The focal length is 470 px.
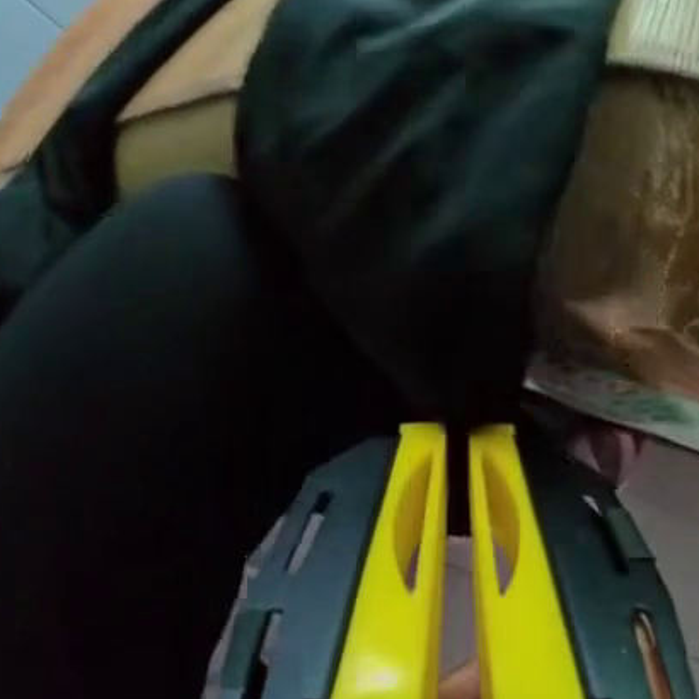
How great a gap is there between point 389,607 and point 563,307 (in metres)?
0.182

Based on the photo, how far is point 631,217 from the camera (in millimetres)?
159

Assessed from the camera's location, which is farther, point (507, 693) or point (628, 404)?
point (628, 404)

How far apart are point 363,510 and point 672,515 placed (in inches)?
23.14

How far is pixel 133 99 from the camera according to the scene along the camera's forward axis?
34.2cm

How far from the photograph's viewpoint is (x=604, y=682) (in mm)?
48

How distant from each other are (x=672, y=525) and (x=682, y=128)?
0.540m

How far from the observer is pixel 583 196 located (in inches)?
6.64

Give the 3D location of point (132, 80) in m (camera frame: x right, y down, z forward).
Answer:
(-0.180, -0.216, 0.343)

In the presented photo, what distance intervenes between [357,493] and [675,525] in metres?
0.586

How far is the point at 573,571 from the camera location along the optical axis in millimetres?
67

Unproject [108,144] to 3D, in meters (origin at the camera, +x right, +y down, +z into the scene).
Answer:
(-0.199, -0.168, 0.356)

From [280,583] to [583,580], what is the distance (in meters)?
0.052

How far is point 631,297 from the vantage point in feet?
0.587

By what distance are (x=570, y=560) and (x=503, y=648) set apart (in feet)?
0.069

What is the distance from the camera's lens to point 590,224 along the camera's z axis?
0.172 m

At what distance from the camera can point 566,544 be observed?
72 millimetres

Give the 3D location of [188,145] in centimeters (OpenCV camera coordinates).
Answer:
(-10.9, -13.4, 30.0)

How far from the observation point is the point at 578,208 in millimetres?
172
